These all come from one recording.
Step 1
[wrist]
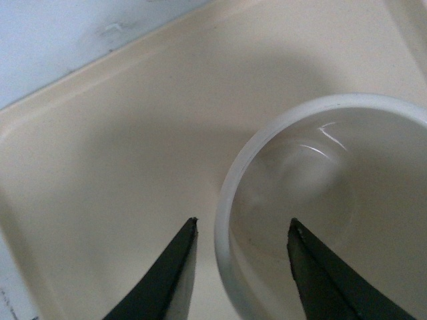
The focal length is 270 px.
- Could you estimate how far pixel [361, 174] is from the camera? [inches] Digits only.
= 6.1
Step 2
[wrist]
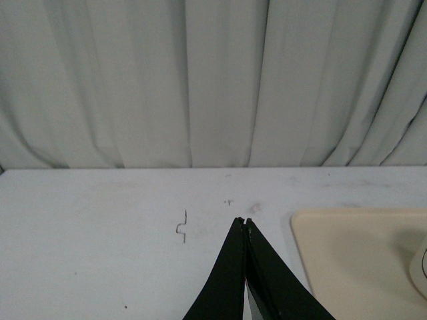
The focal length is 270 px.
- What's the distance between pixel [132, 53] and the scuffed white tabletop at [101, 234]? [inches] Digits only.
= 11.3
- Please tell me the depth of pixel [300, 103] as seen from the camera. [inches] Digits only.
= 18.5
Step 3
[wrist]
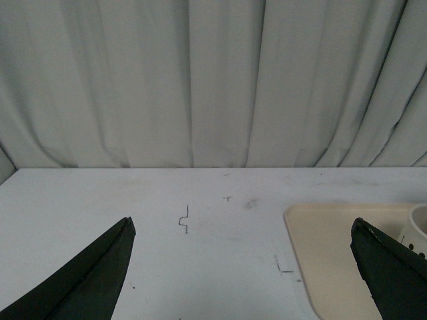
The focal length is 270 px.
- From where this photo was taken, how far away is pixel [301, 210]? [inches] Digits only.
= 19.1
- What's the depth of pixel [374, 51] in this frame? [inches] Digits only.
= 17.9
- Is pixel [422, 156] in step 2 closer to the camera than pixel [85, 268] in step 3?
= no
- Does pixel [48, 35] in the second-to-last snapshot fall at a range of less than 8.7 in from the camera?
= no
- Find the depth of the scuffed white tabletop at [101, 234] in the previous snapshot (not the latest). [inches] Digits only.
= 16.5
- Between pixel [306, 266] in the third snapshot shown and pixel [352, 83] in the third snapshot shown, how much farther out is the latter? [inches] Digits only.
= 4.3
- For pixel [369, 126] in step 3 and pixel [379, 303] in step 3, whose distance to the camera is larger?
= pixel [369, 126] in step 3
